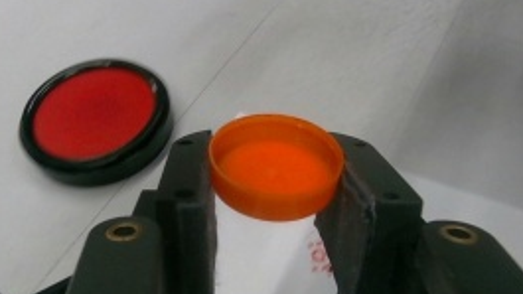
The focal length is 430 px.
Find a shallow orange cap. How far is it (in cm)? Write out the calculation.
Position in the image: (263, 174)
Edges: (212, 167), (342, 167)
Size in pixels = 342 − 212 = 130 px
Physical size ≈ 2.4 cm
Depth = focal length × physical size ÷ size in pixels = 430 × 2.4 ÷ 130 = 7.9 cm
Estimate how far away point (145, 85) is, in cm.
20.0
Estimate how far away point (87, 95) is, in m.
0.200
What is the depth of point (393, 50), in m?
0.218
